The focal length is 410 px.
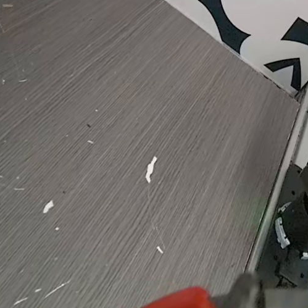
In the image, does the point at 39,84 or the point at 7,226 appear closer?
the point at 7,226

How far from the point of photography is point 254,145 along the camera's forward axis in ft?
2.027

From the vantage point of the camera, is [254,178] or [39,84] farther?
[254,178]

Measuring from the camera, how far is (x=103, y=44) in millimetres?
612

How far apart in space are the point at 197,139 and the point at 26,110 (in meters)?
0.199

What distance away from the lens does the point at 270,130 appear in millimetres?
644

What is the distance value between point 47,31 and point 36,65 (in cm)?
5.7

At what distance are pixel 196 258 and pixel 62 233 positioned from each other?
5.36 inches

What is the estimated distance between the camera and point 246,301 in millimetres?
83

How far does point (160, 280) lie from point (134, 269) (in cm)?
2.7

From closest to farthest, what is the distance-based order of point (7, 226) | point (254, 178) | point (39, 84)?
1. point (7, 226)
2. point (39, 84)
3. point (254, 178)

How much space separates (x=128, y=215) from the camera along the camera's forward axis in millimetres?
498

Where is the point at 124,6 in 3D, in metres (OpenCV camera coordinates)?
(-0.044, -0.212, 0.669)

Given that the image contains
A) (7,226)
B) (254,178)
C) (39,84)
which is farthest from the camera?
(254,178)

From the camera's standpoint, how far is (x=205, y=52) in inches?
27.01

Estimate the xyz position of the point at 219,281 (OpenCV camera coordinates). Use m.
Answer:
(0.076, 0.131, 0.495)

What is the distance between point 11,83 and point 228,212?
0.923ft

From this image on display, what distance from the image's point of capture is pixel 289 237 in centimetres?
51.6

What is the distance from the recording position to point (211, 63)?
678mm

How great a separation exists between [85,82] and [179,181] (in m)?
0.163

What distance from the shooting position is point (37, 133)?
1.681ft

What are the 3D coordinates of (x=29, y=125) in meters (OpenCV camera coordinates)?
(-0.121, -0.033, 0.515)
